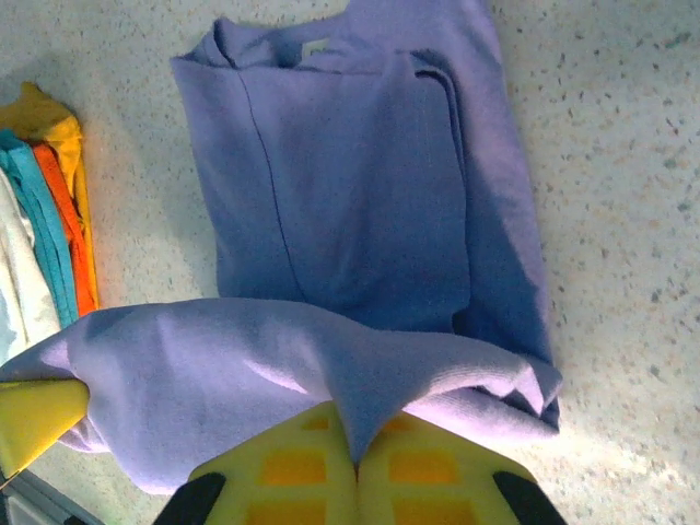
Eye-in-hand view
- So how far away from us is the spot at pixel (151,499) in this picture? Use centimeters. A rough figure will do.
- About 41 cm.
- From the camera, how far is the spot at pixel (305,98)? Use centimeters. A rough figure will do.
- About 24 cm.
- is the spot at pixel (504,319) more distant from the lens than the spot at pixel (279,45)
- No.
